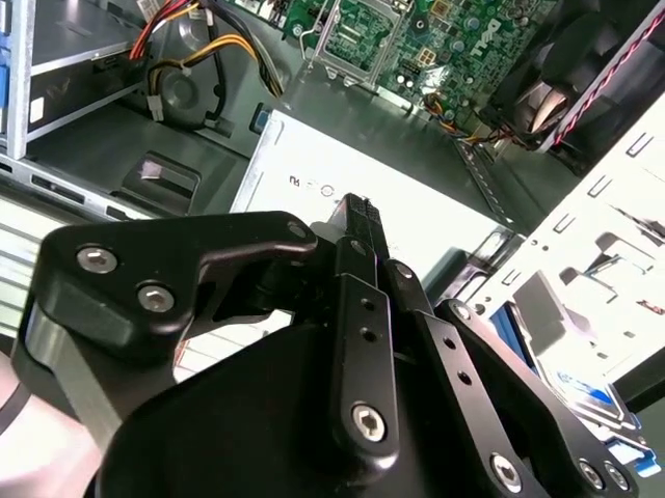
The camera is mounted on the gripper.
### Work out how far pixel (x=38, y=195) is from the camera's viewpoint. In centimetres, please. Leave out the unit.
21.2

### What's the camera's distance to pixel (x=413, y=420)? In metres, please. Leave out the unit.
0.077

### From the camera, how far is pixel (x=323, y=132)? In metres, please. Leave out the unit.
0.196

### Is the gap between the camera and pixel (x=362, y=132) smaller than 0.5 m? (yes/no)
Yes

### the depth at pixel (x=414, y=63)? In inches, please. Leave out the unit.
11.8

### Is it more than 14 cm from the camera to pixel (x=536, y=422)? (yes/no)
No

